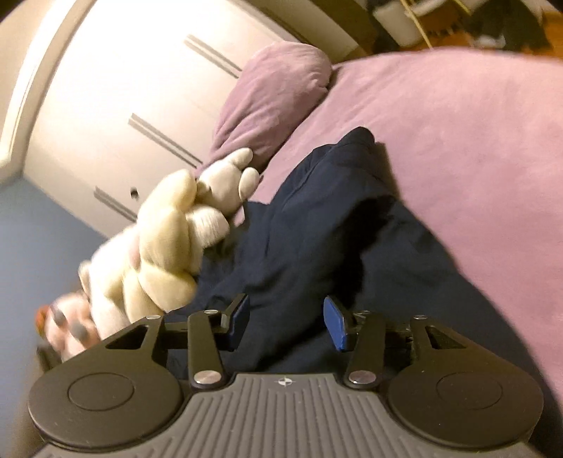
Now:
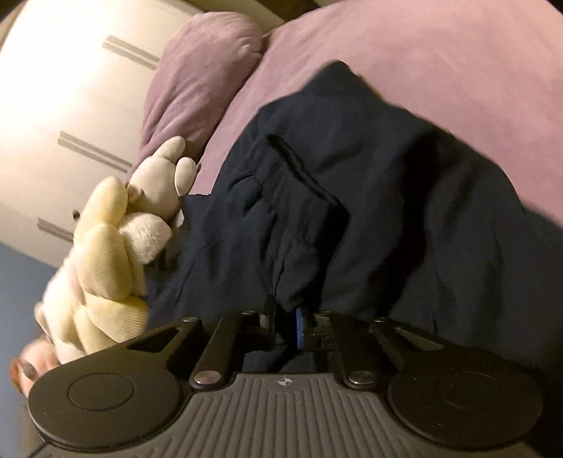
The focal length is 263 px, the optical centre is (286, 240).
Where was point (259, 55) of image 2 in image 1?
[326, 90]
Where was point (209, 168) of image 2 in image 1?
[271, 180]
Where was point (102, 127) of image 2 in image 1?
[173, 118]
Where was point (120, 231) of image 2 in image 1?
[186, 217]
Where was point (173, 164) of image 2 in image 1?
[240, 171]
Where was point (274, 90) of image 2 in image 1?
[330, 131]
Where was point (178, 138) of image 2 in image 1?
[247, 150]
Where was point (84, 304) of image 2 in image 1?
[138, 270]
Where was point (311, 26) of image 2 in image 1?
[369, 77]
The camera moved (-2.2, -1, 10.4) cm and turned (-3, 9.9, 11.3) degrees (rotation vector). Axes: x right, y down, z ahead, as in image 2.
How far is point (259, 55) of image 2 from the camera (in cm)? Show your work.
Match in image 1: (326, 90)
Lens distortion: too large to triangulate
Depth by eye ≈ 50.8 cm
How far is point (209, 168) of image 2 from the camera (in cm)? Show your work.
Match in image 1: (271, 180)
Lens distortion: small
Corrected for the turn = (271, 180) rotated by (3, -9.9, -11.3) degrees = (211, 172)
Disparity in y = 172 - 168 = 4 px, too small to triangulate
Depth by eye ≈ 47.6 cm
